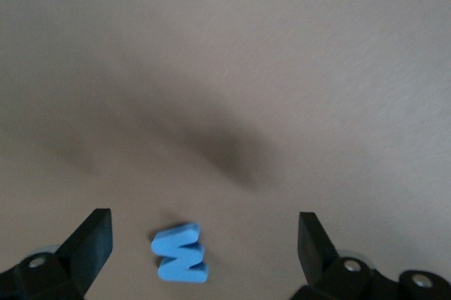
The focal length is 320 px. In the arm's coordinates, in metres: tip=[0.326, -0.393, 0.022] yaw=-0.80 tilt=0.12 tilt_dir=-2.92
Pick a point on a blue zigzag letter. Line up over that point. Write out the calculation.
Blue zigzag letter: at (182, 265)
Where the gripper would land: (212, 197)
Gap right in the image ≈ -0.019 m
Gap up in the image ≈ -0.044 m
Image right, in the arm's axes = (cos(yaw), sin(yaw)) = (cos(-0.80), sin(-0.80)) = (0.697, -0.717)
Image up, in the arm's axes = (-sin(yaw), cos(yaw)) = (0.717, 0.697)
Move = gap right × image right + gap up × image up = -0.019 × (0.697, -0.717) + (-0.044) × (0.717, 0.697) = (-0.045, -0.017) m
New position = tip + move = (0.326, -0.393) + (-0.045, -0.017) = (0.281, -0.410) m
Distance to move = √((-0.045)² + (-0.017)²) = 0.048 m
Lined up already (within 0.02 m)? 0.048 ≥ 0.02, so no
